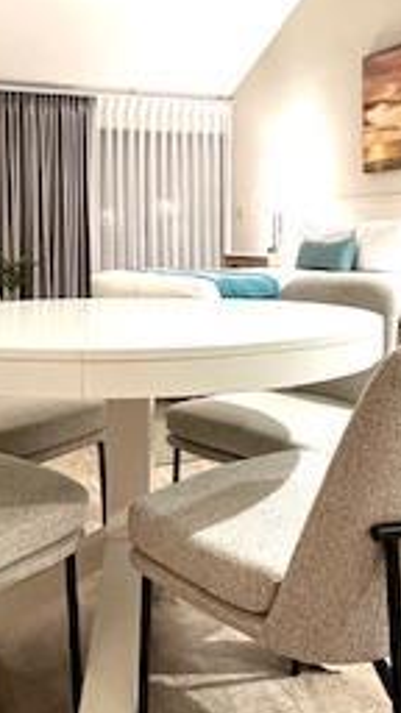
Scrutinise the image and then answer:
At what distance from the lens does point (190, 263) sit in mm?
7546

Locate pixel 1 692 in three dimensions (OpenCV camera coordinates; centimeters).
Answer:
(-40, 65, 169)

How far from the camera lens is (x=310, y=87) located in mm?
6230

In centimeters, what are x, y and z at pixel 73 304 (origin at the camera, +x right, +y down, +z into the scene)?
(-31, -14, 196)

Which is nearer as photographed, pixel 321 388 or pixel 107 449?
pixel 107 449

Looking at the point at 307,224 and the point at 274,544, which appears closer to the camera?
the point at 274,544

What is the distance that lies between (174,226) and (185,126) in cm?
96

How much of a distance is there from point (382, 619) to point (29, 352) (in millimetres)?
561

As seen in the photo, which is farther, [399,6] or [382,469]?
[399,6]

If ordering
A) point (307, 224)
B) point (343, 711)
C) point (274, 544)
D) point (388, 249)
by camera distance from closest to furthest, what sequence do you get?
point (274, 544), point (343, 711), point (388, 249), point (307, 224)

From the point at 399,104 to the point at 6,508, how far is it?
4.77 metres

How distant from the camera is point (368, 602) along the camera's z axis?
995 mm

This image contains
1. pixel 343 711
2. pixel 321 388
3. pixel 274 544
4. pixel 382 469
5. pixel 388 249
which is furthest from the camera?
pixel 388 249

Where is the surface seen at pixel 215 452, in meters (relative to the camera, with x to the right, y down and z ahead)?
(0.04, 0.20, 1.83)

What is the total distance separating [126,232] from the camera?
729 centimetres

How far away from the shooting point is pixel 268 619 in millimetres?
1047

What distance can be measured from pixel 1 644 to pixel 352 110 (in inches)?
196

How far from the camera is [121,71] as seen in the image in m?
6.70

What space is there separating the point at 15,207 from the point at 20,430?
17.5 ft

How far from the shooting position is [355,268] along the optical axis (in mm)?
5267

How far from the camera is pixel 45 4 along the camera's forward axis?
5771mm

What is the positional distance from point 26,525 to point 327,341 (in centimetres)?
54

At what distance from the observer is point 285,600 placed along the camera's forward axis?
1.02 m
